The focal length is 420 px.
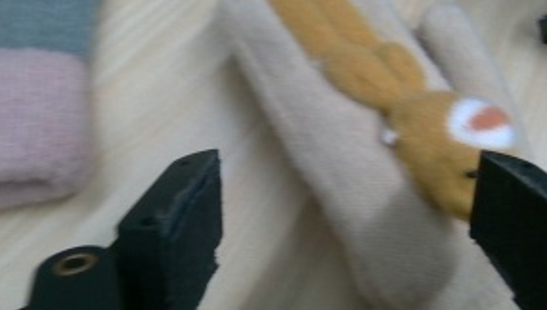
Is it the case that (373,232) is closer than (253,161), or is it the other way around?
(373,232)

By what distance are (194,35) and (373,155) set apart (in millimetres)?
105

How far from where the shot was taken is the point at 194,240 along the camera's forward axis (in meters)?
0.078

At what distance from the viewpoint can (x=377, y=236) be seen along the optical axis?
0.397ft

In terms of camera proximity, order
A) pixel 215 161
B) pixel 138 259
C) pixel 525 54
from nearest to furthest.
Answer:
pixel 138 259 < pixel 215 161 < pixel 525 54

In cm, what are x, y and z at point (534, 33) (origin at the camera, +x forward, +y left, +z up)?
(21.6, -14.4, 6.7)

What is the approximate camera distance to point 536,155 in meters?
0.179

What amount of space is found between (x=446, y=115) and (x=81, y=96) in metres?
0.124

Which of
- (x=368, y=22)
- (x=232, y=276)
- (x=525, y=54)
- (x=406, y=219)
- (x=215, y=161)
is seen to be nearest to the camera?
(x=215, y=161)

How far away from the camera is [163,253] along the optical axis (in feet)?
0.217

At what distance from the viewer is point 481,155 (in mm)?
89

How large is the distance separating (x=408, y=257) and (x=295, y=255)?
0.044 metres

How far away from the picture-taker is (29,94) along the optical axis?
0.473 feet

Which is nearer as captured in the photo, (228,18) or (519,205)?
(519,205)

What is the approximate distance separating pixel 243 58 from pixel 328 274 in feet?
0.278

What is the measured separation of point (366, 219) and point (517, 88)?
13.0 centimetres

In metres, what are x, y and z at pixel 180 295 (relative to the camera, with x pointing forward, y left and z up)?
(0.072, 0.016, -0.024)

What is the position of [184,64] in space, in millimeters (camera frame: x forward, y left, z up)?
(181, 38, 39)

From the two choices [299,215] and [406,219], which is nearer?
[406,219]

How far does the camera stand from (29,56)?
154mm

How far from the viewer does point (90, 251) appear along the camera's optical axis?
69 mm

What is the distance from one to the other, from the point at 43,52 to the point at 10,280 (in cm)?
7.8

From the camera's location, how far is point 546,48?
0.212m
